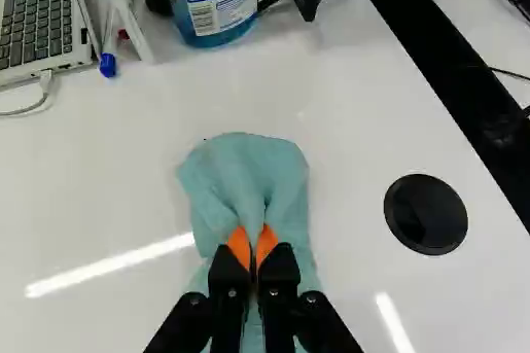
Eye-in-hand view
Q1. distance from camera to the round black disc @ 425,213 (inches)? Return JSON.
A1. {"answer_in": 10.5}

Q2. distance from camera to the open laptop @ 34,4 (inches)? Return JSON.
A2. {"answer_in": 13.7}

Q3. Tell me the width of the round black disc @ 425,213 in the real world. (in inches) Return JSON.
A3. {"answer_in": 3.6}

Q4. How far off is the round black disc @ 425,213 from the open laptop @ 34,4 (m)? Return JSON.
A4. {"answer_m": 0.597}

